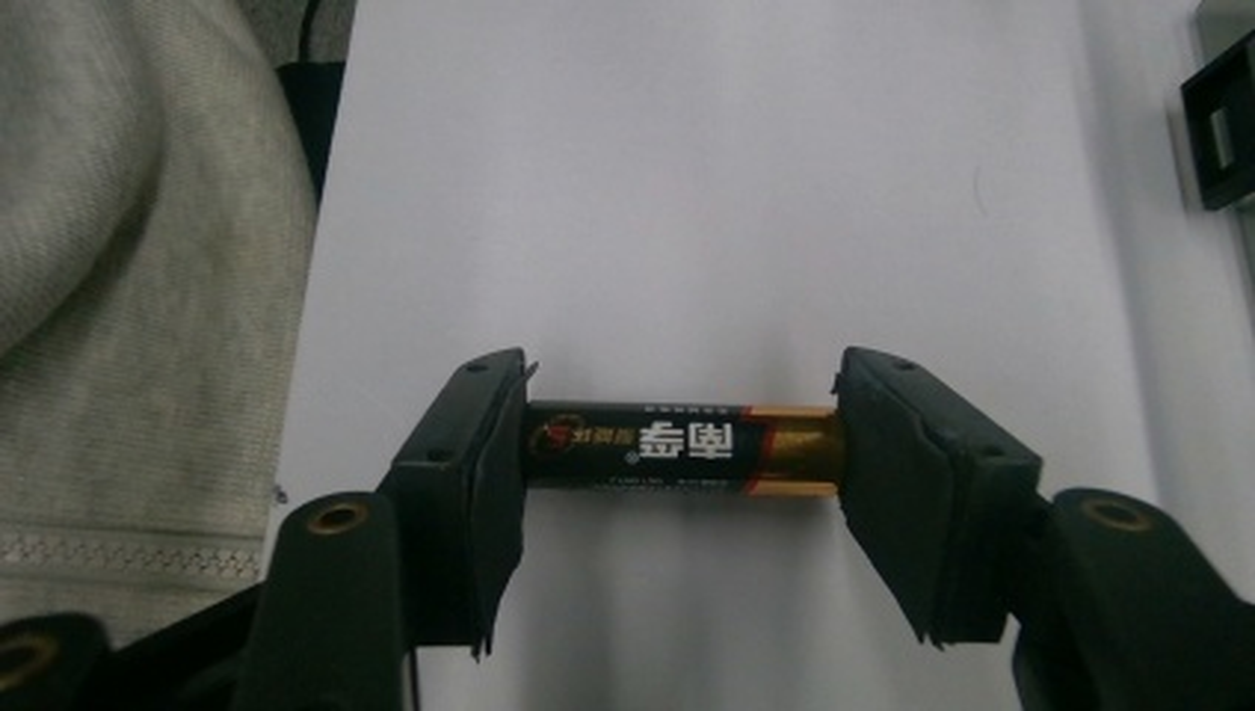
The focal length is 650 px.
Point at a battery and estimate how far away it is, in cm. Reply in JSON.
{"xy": [599, 445], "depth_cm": 10.1}
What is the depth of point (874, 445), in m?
0.081
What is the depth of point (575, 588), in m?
0.109
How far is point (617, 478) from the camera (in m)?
0.102
